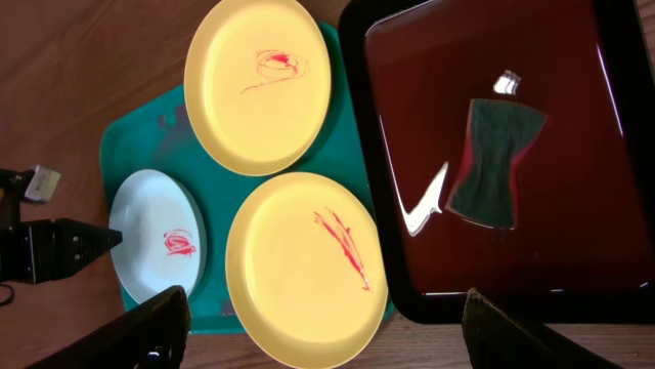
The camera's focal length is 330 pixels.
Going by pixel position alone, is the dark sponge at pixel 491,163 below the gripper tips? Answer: No
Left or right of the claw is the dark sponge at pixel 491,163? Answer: Right
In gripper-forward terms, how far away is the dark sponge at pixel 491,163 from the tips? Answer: 155 mm
